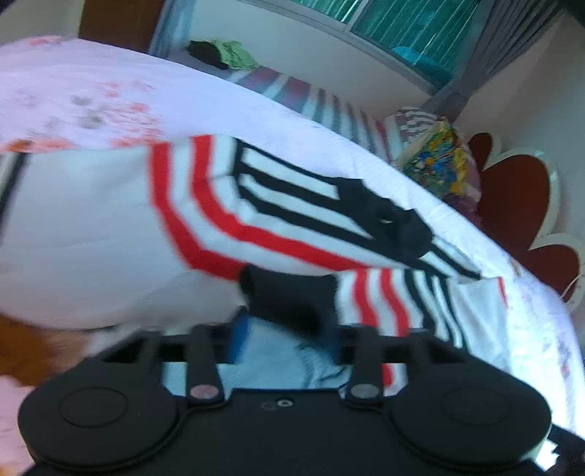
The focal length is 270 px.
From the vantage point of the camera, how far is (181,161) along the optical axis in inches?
8.18

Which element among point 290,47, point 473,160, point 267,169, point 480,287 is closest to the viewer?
point 267,169

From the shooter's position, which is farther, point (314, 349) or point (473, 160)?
point (473, 160)

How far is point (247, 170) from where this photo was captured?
24.0cm

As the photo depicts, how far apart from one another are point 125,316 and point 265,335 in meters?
0.08

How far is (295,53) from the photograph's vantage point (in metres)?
1.36

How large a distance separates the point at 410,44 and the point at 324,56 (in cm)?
62.6

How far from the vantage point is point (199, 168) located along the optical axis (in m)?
0.21

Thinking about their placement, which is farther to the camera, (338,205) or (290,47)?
(290,47)

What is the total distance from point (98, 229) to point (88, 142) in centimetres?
10.8

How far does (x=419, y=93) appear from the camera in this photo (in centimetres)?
143.0

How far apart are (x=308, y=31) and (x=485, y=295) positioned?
1.69m

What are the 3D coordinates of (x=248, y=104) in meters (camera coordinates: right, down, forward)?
(-0.057, -0.216, 0.362)

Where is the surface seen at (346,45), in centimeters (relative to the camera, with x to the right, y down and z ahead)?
(36.3, -125.5, 129.9)

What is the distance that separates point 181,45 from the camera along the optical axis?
4.178 ft

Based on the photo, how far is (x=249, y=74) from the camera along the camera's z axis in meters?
1.20

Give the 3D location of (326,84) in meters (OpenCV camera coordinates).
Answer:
(0.251, -1.046, 1.492)

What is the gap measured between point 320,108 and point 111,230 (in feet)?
4.39

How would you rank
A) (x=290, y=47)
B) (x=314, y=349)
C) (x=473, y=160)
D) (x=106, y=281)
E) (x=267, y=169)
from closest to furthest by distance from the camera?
(x=106, y=281)
(x=314, y=349)
(x=267, y=169)
(x=473, y=160)
(x=290, y=47)

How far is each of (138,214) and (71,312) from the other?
86 mm

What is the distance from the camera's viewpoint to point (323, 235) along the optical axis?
23.6 cm

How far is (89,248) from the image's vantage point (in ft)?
0.46

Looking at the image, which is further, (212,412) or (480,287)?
(480,287)
